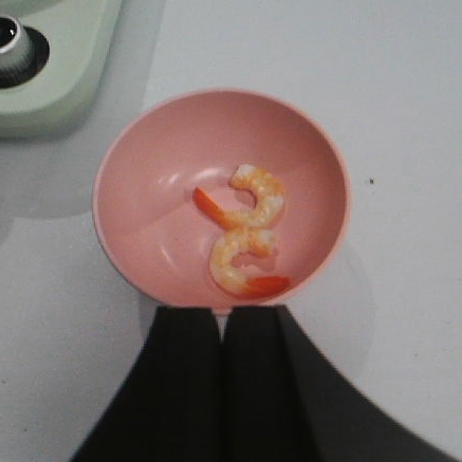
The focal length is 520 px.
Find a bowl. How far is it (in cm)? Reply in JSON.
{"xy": [192, 139], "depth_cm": 31.7}
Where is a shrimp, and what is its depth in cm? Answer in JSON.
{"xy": [250, 178], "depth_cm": 32.1}
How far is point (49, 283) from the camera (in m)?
0.318
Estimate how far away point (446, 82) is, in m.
0.370
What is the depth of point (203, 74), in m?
0.383
